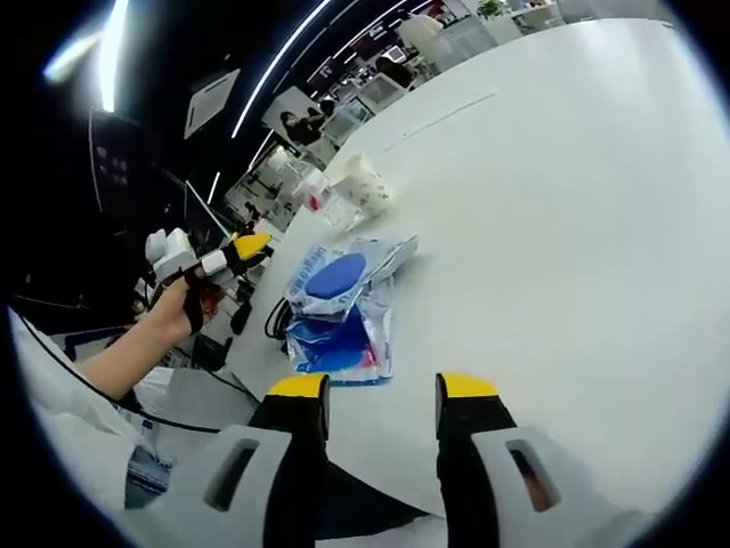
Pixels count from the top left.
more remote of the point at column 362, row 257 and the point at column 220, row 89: The point at column 220, row 89
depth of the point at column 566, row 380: 9.1 cm
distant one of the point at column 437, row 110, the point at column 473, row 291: The point at column 437, row 110
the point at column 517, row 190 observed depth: 19.1 cm
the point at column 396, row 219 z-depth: 31.3 cm
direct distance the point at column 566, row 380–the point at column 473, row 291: 9.8 cm
